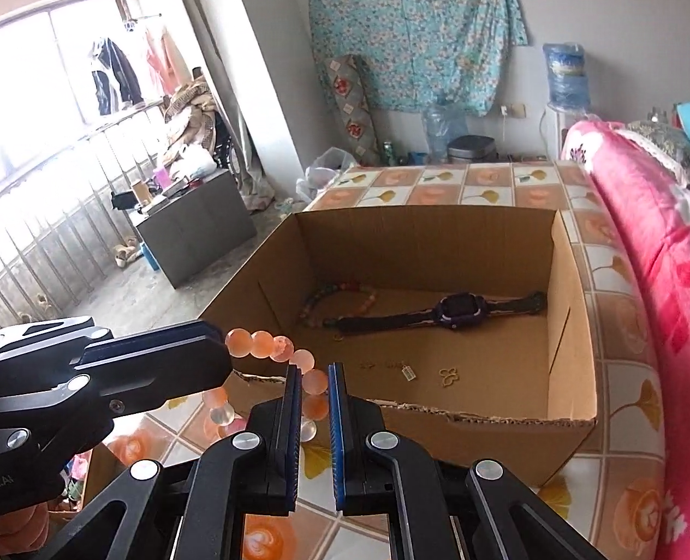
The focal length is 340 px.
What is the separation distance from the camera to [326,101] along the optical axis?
1959mm

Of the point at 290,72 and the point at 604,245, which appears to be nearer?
the point at 604,245

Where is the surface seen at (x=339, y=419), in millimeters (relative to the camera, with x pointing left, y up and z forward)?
(1, -37, 83)

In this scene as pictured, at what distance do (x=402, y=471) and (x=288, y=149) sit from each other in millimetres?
1922

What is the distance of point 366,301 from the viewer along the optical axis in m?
0.387

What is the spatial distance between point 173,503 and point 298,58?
216.2 centimetres

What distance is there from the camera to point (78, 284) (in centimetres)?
184.6

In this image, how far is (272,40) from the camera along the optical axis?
4.866 feet

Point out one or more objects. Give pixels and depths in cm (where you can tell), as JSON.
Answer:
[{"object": "multicoloured bead bracelet", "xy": [327, 296]}, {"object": "window railing", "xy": [54, 220]}, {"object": "purple watch", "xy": [458, 310], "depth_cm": 32.7}, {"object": "box", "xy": [576, 318], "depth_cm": 18.7}]

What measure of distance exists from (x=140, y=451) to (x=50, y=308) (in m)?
2.201

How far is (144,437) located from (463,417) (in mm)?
338

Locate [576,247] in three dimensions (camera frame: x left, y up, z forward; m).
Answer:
(-0.306, 0.046, 0.365)

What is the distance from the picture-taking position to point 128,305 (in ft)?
5.108

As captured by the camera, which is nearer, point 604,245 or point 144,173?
point 604,245

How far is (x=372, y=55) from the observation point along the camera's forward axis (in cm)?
172.1

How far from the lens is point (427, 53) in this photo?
160.0 cm

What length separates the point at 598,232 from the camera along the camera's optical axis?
373 millimetres

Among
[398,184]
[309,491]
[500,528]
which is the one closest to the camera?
[500,528]
